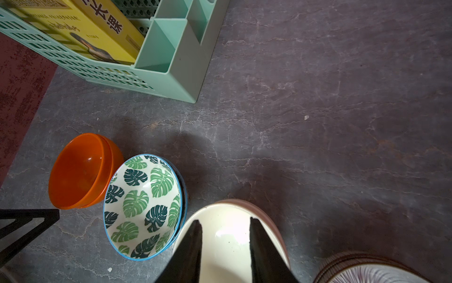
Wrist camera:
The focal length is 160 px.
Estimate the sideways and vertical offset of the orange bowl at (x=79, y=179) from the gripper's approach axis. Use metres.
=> The gripper should go 0.256 metres to the left and 0.098 metres down.
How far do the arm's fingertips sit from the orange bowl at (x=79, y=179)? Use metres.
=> Around 0.316 metres to the orange bowl at (x=79, y=179).
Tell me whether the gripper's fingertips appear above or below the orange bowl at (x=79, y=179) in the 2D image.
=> The gripper's fingertips appear below the orange bowl at (x=79, y=179) in the 2D image.
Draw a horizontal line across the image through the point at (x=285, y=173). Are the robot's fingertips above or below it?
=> The robot's fingertips appear below the point at (x=285, y=173) in the image.
